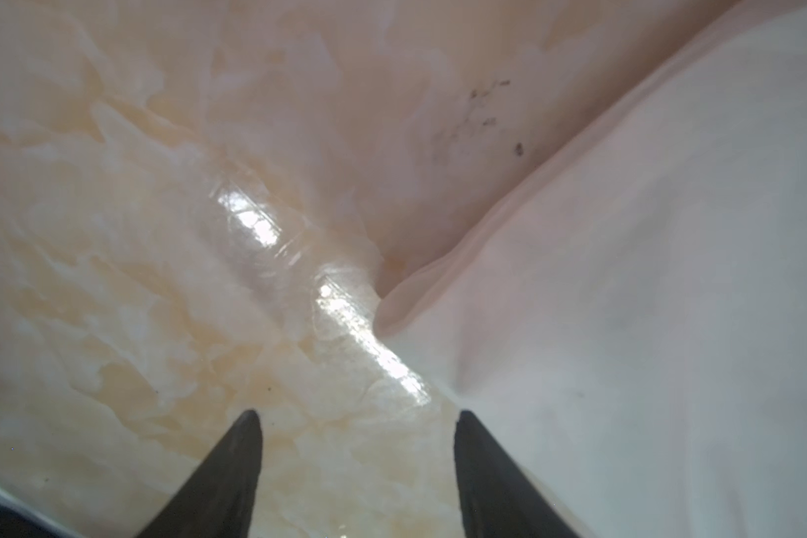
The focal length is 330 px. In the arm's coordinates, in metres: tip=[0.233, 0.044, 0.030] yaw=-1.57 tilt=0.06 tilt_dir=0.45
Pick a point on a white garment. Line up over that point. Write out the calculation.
White garment: pixel (679, 366)
Spot straight below the gripper: (356, 361)
Error right in the image ≈ 0.103 m
Error up in the image ≈ 0.008 m
Image right, in the arm's axes = (cos(yaw), sin(yaw)) = (cos(-1.57), sin(-1.57)) = (0.001, -1.000)
Image up, in the arm's axes = (-sin(yaw), cos(yaw)) = (1.000, 0.001)
Move = error right × image right + error up × image up = 0.103 × (0.001, -1.000) + 0.008 × (1.000, 0.001) = (0.008, -0.103) m
New position = tip + move = (0.233, 0.044) + (0.008, -0.103) = (0.241, -0.059) m
Length of the move = √(0.008² + (-0.103)²) = 0.103 m
Already lined up (within 0.02 m)? 0.103 ≥ 0.02, so no
